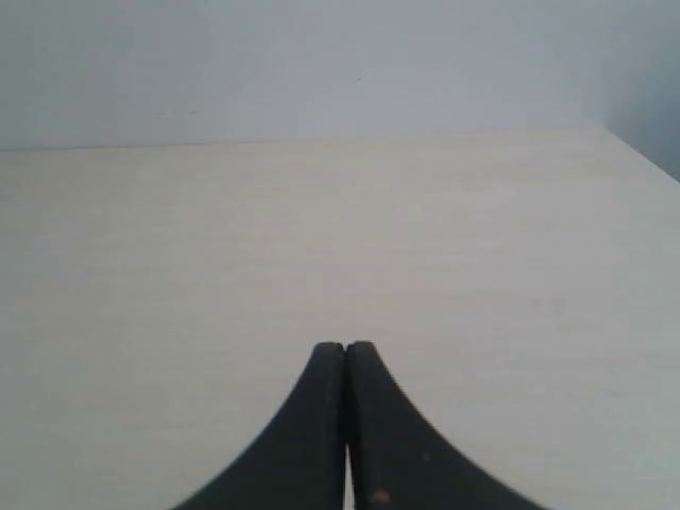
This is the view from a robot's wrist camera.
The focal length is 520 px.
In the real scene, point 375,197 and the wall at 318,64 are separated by 19 centimeters, point to point.
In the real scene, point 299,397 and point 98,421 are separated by 29 centimeters, point to point.
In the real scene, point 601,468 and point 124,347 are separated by 32 centimeters, point to point.
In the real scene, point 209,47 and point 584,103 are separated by 48 centimeters, point to point.
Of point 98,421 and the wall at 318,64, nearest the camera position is point 98,421.
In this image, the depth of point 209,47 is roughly 61 centimeters.
